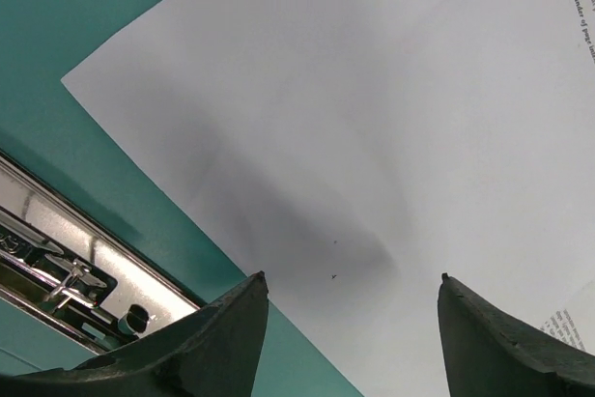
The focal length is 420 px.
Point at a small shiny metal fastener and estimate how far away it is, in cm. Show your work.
Location: (22, 243)
Edge pixels: (5, 300), (74, 207)
Apparent span = √((74 - 5)² + (300 - 207)²) = 116 px
Physical span ≈ 3.6 cm
Depth = focal length · physical span / apparent span = 420 · 3.6 / 116 = 13.0 cm
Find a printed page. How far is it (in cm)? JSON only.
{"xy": [395, 142], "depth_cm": 16.3}
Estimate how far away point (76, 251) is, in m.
0.133
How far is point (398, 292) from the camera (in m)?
0.185
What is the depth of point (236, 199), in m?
0.148
